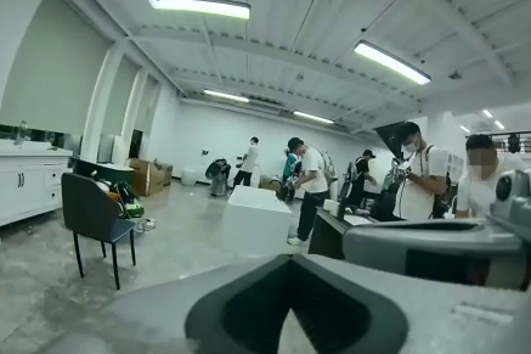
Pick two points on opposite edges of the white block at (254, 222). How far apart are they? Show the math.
Physical size ≈ 74.7 cm
Edges: (222, 216), (288, 230)
Size in the image = sqrt((288 - 222)^2 + (230 - 216)^2) = 67 px
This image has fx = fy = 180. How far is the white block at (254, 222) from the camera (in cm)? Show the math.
Distance = focal length * physical size / size in the image = 180 * 74.7 / 67 = 200.7 cm
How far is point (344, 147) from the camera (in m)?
5.629
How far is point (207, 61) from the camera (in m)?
3.368
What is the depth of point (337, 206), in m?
1.442
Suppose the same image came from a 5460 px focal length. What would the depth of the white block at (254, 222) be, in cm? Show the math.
Distance = focal length * physical size / size in the image = 5460 * 74.7 / 67 = 6087.5 cm
